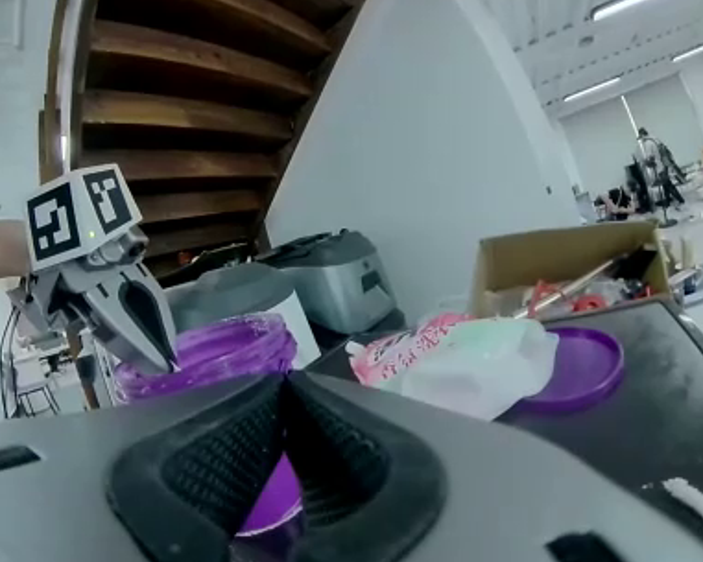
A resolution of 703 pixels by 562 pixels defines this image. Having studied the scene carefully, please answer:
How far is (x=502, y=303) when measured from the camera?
891mm

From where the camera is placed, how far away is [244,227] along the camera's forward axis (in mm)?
1967

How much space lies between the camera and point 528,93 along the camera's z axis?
1411 mm

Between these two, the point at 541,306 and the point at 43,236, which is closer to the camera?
the point at 43,236

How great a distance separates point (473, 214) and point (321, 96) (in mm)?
1057

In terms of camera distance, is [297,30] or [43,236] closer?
[43,236]

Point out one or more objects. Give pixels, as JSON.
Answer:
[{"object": "bowl", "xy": [209, 356]}]

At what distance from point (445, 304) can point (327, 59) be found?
1.427 m

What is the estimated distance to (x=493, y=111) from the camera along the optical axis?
1.097 metres

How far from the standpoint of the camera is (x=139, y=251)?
8.21 inches

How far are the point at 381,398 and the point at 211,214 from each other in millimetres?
1735

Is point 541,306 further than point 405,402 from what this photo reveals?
Yes

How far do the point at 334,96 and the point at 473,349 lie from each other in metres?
1.549

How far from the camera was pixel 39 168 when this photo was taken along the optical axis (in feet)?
2.803

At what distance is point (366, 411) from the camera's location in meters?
0.086

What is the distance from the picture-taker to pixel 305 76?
133.5cm

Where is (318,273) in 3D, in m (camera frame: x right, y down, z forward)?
(-0.133, -0.029, 1.122)

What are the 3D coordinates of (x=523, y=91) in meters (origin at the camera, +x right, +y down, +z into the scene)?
(1.031, -1.019, 1.286)
